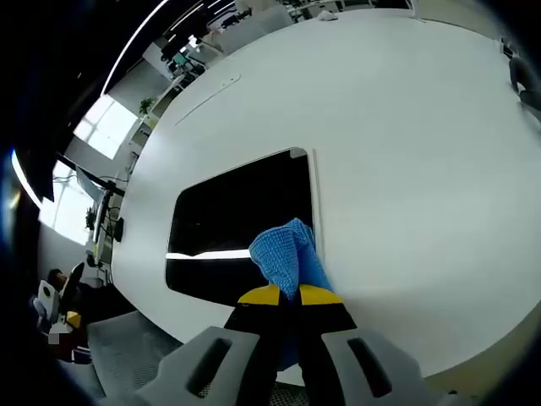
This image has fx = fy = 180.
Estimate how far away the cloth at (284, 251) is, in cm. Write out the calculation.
True size ~ 3.8 cm
Edge pixels: (276, 227), (297, 289)
Size in the image = sqrt((297 - 276)**2 + (289 - 227)**2) = 65 px
Distance from the camera = focal length * true size / size in the image = 180 * 3.8 / 65 = 10.5 cm
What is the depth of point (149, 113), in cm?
257.8
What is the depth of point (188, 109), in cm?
49.7
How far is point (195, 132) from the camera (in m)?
0.349
